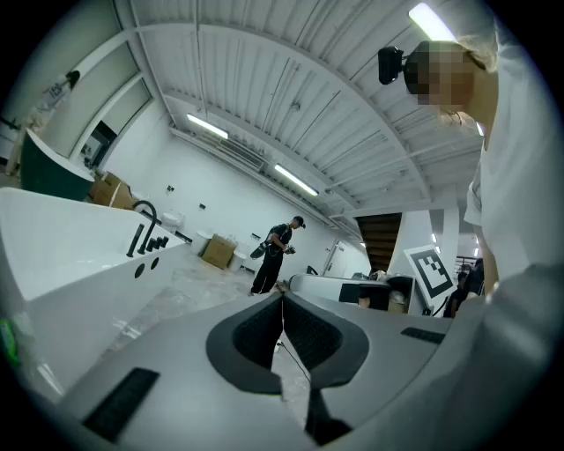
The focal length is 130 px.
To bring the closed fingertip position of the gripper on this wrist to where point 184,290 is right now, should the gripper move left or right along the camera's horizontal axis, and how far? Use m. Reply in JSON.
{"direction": "left", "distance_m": 1.207}

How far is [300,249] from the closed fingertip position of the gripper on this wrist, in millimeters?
4380

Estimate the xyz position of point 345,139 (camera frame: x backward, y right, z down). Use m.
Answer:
(-1.744, 1.007, -1.346)

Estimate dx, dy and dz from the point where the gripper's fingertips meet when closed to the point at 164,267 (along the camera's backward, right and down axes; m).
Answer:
(-0.851, -1.084, 0.332)

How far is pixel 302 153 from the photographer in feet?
8.294

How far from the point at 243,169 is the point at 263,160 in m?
0.658

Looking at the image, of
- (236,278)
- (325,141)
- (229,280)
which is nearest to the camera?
(325,141)

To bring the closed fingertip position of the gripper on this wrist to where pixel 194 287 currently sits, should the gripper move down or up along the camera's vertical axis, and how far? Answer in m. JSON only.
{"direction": "down", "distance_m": 0.796}

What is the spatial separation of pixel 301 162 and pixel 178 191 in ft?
11.418

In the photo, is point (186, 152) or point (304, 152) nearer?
point (304, 152)

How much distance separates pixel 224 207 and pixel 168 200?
66.78 inches

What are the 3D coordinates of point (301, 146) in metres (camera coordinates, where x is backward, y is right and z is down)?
(-2.365, 0.401, -1.550)

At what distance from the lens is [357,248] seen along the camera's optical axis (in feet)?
16.747

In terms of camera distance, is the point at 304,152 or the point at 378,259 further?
the point at 378,259

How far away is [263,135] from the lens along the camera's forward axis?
2.371 m

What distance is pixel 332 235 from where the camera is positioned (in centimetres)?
481.8

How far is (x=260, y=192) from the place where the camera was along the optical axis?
3999 millimetres

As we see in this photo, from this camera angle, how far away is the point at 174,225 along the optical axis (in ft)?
9.394

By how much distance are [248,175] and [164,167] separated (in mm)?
2673

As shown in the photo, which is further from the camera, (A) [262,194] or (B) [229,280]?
(A) [262,194]

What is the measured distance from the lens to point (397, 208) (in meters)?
2.059

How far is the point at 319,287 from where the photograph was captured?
13.1cm

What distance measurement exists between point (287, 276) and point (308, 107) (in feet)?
14.174

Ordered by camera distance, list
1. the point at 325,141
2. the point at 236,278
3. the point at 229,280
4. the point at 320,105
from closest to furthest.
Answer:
the point at 320,105 → the point at 325,141 → the point at 229,280 → the point at 236,278

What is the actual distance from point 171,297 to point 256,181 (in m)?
3.578

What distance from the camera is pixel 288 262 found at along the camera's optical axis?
4.228 m

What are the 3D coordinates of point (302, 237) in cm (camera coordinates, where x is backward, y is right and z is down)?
(-440.6, 71.7, 39.8)
